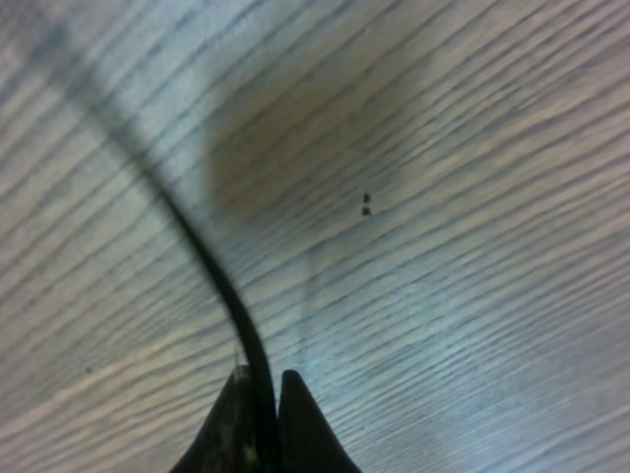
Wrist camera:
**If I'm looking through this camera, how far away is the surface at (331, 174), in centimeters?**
The camera is 17.2 cm from the surface at (331, 174).

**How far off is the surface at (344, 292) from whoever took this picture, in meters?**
0.192 m.

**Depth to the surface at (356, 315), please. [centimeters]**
Close to 19.7 cm.

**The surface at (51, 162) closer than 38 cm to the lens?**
Yes.

